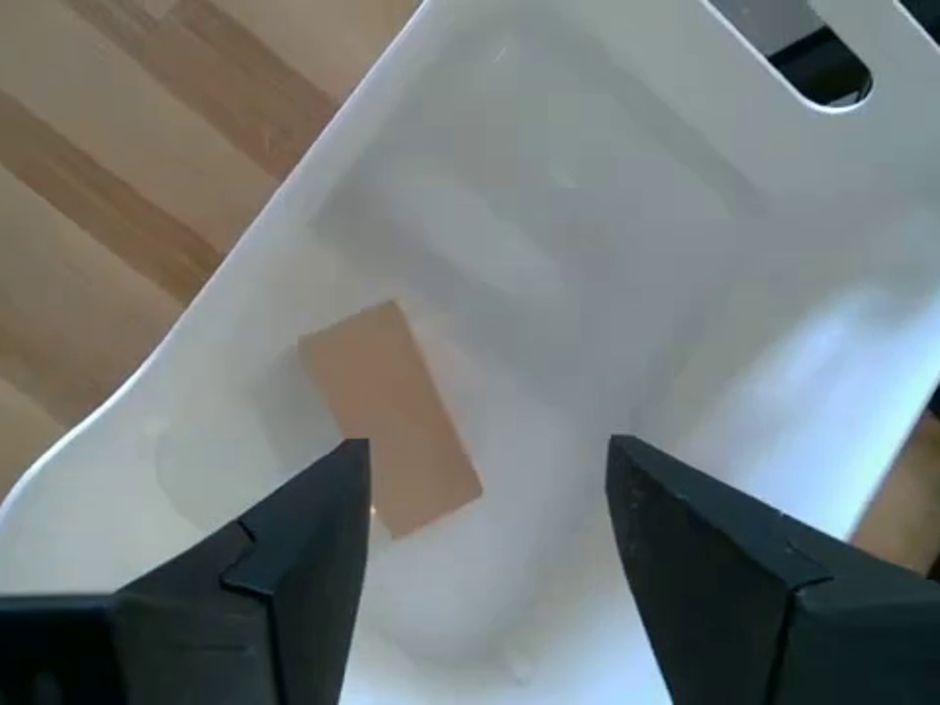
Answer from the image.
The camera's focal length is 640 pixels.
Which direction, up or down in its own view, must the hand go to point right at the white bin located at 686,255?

up

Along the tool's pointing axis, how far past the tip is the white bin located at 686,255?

approximately 0.11 metres

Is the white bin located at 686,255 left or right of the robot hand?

right

